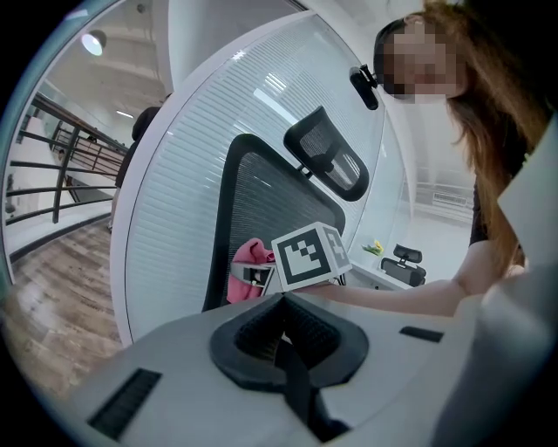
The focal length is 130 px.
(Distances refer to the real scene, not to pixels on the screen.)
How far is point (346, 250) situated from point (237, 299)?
81.4cm

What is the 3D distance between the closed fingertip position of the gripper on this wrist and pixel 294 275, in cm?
3.6

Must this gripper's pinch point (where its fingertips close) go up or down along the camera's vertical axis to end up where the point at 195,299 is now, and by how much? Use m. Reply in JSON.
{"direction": "down", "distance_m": 0.207}

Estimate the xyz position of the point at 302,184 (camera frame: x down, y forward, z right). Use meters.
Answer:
(-0.135, 0.422, 0.068)

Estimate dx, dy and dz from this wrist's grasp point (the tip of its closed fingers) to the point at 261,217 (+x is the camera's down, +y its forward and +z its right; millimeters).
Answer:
(-73, 236, -60)

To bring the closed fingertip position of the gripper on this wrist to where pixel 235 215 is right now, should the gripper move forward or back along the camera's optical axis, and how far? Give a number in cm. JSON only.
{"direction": "forward", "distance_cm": 18.9}

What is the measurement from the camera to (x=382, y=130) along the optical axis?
85.8 cm

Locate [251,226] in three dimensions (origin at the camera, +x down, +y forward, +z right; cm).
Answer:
(0.3, 32.7, -7.6)

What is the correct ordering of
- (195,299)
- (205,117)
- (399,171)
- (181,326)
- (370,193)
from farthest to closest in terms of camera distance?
(399,171)
(370,193)
(195,299)
(205,117)
(181,326)

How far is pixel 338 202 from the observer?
0.685m

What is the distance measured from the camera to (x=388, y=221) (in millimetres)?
1294

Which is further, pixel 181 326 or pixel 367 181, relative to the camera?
pixel 367 181

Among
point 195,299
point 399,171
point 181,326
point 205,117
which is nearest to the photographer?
point 181,326

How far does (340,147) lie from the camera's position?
385 mm

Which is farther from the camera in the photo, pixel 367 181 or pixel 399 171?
pixel 399 171

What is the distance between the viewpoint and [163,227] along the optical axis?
295 mm

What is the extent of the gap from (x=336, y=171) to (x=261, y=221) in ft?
0.996

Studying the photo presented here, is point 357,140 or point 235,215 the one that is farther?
point 357,140

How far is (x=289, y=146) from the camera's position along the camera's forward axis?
296mm

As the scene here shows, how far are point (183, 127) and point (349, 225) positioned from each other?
92.5 centimetres

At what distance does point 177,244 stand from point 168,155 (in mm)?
252

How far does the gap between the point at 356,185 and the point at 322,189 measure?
7.13 inches

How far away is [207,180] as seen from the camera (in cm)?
34.1

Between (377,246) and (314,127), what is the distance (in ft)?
2.833

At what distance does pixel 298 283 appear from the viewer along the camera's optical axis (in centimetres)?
13.9

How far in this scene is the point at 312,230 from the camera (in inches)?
6.07

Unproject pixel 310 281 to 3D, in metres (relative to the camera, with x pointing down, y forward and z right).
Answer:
(0.061, 0.134, 0.032)
